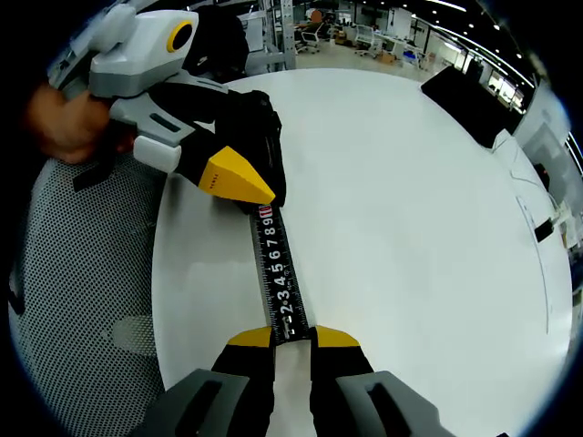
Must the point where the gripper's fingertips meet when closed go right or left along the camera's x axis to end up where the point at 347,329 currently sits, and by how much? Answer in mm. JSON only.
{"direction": "right", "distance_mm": 36}

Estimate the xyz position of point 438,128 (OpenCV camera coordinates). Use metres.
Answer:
(0.260, -0.184, 0.235)

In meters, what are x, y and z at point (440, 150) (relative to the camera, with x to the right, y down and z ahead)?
(0.220, -0.120, 0.207)

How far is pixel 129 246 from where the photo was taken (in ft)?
0.510

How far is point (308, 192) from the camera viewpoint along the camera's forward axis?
176mm

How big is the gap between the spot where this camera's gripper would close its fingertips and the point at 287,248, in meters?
0.051

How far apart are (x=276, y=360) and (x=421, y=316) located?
121mm

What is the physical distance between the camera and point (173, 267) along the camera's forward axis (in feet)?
0.493

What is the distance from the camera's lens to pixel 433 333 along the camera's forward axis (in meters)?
0.115

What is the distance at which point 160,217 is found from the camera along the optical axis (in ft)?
0.573

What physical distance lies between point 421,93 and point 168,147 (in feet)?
1.773

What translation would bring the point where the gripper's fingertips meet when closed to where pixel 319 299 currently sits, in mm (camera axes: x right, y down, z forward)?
(15, -11, 10)

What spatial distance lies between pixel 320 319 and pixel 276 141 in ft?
0.435

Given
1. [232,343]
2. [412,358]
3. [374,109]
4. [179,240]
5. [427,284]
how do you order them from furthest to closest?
[374,109], [179,240], [427,284], [412,358], [232,343]

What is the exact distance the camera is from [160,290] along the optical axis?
140mm

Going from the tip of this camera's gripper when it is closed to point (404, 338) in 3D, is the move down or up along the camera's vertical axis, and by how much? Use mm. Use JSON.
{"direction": "down", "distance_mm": 23}

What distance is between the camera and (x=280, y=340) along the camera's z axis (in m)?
0.102

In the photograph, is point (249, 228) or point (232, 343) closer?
point (232, 343)

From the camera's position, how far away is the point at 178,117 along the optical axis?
102mm

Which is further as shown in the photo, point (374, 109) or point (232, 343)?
point (374, 109)

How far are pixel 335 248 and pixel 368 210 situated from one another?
50 millimetres

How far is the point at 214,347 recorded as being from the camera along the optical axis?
0.121 m

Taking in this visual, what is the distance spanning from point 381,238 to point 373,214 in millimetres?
24

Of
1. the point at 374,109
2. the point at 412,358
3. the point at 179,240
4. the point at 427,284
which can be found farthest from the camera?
the point at 374,109

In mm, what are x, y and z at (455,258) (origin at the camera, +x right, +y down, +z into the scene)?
(163, 27, 141)

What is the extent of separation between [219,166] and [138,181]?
0.549ft

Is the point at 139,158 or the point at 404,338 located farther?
the point at 404,338
